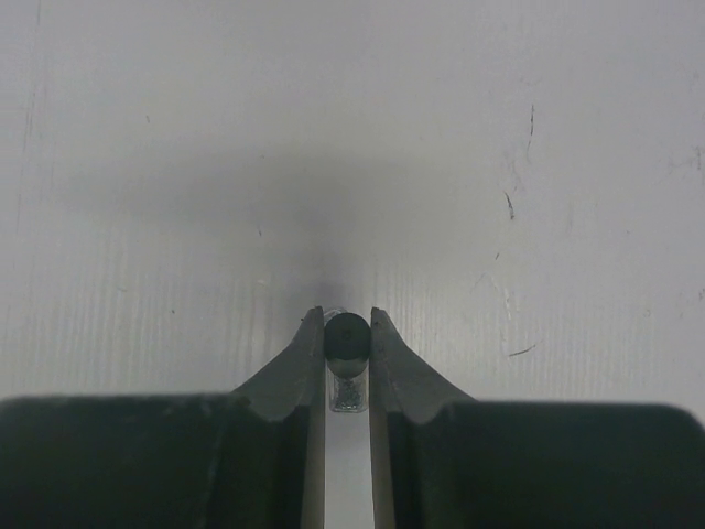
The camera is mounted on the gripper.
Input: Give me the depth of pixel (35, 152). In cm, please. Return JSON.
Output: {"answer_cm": 18.4}
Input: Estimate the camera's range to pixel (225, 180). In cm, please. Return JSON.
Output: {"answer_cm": 19.0}
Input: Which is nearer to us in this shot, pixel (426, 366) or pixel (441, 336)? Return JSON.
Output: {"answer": "pixel (426, 366)"}
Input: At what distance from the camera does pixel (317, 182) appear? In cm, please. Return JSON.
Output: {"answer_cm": 19.4}
